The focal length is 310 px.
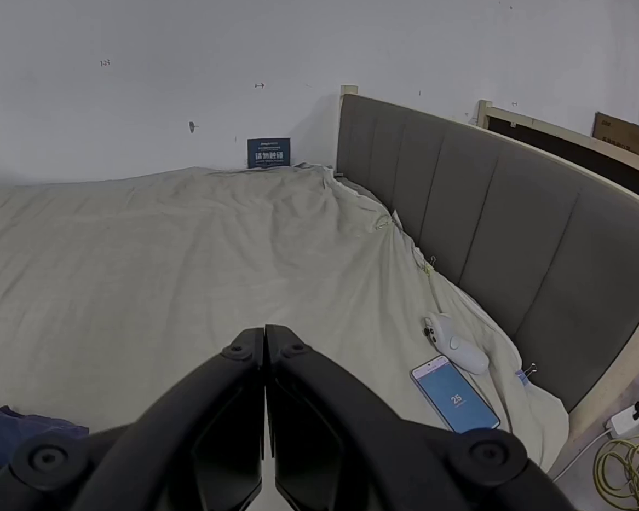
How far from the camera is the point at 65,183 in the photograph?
974mm

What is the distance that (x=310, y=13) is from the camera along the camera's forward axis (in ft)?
3.125

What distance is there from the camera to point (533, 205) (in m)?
0.401

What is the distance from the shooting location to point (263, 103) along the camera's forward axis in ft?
3.614

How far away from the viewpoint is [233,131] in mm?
1126

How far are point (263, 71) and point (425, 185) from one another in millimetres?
796

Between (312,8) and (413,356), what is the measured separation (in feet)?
3.965

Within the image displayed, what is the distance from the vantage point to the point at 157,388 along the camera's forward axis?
1.257 feet

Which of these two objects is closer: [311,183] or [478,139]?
[478,139]

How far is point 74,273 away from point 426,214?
30.68 inches

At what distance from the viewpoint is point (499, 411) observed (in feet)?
1.244

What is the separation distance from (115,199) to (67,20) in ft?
2.522

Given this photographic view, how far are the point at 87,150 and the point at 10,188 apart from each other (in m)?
0.405

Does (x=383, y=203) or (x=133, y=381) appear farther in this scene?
(x=383, y=203)

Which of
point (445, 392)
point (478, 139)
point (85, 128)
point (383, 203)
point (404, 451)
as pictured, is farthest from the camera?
point (85, 128)

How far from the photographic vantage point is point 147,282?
1.806 ft

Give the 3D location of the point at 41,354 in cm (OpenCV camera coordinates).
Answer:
(-43.6, 19.2, 35.8)

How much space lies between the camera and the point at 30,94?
29.27 inches

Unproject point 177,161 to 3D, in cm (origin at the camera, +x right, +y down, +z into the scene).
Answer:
(-57.0, -36.9, 111.6)

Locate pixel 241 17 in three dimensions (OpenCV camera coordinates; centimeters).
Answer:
(-26.6, -87.1, 88.7)

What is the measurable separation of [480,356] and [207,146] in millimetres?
1142

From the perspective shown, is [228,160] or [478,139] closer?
[478,139]

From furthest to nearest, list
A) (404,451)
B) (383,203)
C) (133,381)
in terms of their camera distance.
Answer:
(383,203) > (133,381) > (404,451)
